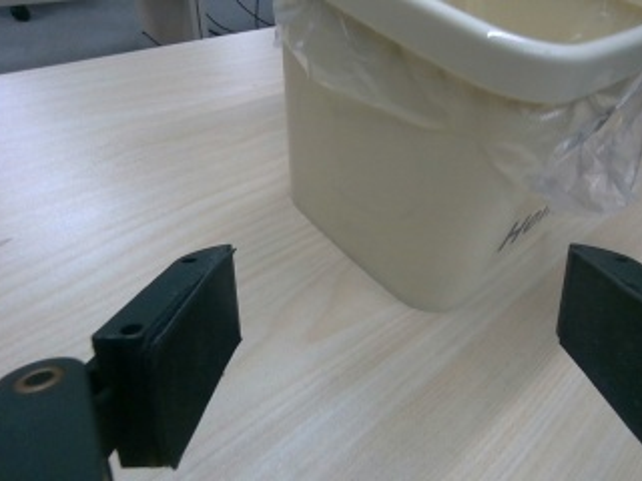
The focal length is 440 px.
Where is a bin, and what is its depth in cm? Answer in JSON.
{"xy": [424, 189], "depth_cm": 18.9}
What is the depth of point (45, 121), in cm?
32.0
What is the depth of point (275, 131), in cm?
34.9
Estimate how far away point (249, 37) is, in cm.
47.5
